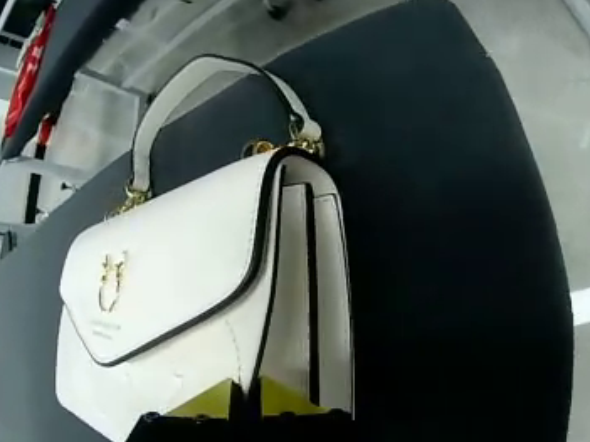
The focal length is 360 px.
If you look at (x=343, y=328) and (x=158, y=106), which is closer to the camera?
(x=343, y=328)

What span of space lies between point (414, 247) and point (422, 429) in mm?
76

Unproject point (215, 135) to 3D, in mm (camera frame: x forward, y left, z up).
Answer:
(232, 52, 59)

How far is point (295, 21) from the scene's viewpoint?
129.7 centimetres

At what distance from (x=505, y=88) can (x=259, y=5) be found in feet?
5.399

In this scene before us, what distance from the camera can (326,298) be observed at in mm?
136

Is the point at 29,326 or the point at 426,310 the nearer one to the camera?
the point at 426,310

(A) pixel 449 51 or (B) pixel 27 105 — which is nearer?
(A) pixel 449 51

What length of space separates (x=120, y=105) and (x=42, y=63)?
1.270m

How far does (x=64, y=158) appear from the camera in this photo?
8.538ft

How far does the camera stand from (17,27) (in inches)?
97.52

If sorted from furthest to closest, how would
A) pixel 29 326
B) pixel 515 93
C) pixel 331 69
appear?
1. pixel 515 93
2. pixel 29 326
3. pixel 331 69

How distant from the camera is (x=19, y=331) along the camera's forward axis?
0.460 m

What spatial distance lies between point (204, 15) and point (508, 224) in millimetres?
1599

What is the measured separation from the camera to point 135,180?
0.265 metres

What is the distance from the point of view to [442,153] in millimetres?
145

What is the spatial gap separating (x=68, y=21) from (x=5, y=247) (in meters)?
1.301

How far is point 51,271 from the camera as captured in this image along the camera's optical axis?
384 millimetres

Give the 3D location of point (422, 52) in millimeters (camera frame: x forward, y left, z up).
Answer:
(159, -67, 85)

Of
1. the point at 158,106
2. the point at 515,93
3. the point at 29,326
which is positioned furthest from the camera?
the point at 515,93

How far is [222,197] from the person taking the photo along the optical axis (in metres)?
0.145

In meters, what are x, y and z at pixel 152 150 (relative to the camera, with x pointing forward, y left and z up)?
(0.277, 0.118, 0.061)

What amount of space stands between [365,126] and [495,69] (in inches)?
2.87
